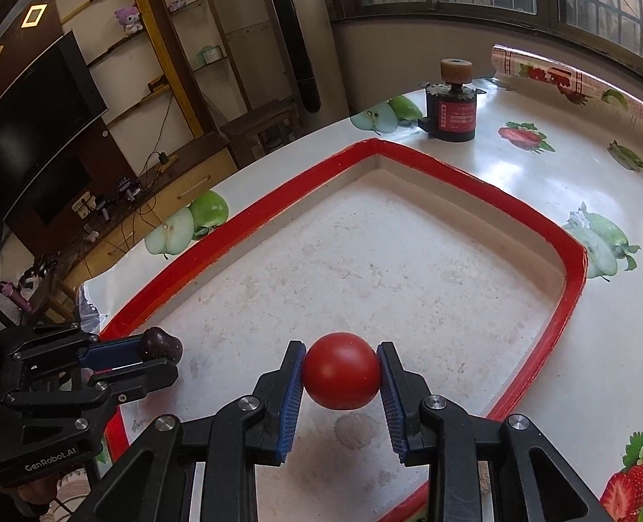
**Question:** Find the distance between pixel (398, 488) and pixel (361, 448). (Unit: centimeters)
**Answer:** 2.8

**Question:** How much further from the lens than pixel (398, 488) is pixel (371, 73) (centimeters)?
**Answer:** 145.4

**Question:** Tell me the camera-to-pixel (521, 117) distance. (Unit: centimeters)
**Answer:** 28.5

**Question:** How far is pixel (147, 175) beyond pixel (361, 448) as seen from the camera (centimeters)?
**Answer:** 145.7

